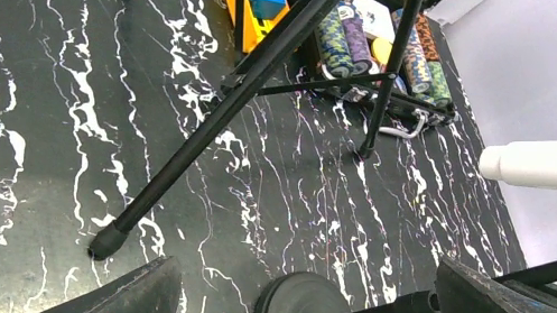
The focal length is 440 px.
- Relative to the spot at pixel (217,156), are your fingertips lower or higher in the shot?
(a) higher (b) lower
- (b)
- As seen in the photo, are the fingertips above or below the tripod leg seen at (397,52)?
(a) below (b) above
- (a)
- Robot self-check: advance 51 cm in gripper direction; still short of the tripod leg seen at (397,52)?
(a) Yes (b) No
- (b)
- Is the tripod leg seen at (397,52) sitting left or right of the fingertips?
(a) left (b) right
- (b)
